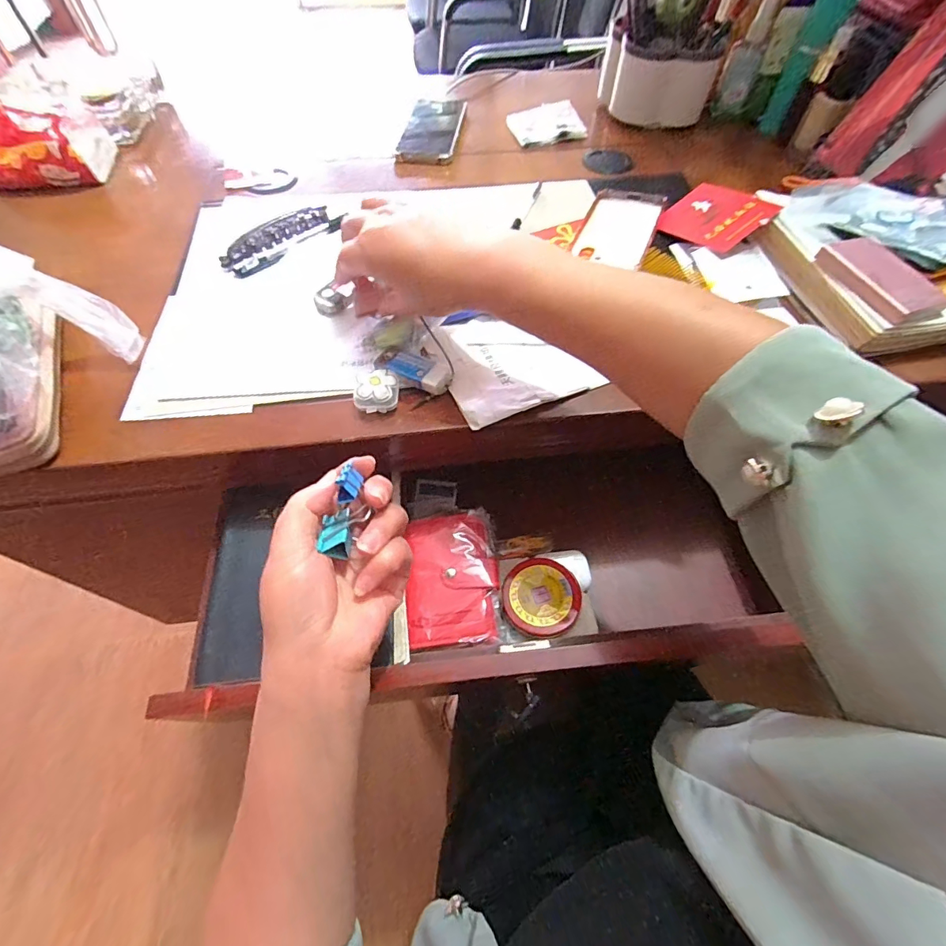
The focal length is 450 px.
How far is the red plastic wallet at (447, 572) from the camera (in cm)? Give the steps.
Edge pixels: (452, 513), (452, 646)
Actual size ≈ 11.6 cm
Apparent size = 646 - 513 = 133 px
Depth = focal length · actual size / apparent size = 450 · 11.6 / 133 = 39.2 cm
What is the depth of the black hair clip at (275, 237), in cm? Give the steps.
Edge pixels: (221, 268), (327, 209)
Actual size ≈ 12.4 cm
Apparent size = √((327 - 221)² + (268 - 209)²) = 121 px
Depth = focal length · actual size / apparent size = 450 · 12.4 / 121 = 46.1 cm
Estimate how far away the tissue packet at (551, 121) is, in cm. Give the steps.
Edge pixels: (510, 133), (581, 119)
Actual size ≈ 9.8 cm
Apparent size = √((581 - 510)² + (133 - 119)²) = 72 px
Depth = focal length · actual size / apparent size = 450 · 9.8 / 72 = 61.2 cm
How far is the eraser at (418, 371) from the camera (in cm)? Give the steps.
Edge pixels: (386, 361), (450, 383)
Actual size ≈ 5.5 cm
Apparent size = √((450 - 386)² + (383 - 361)²) = 68 px
Depth = focal length · actual size / apparent size = 450 · 5.5 / 68 = 36.4 cm
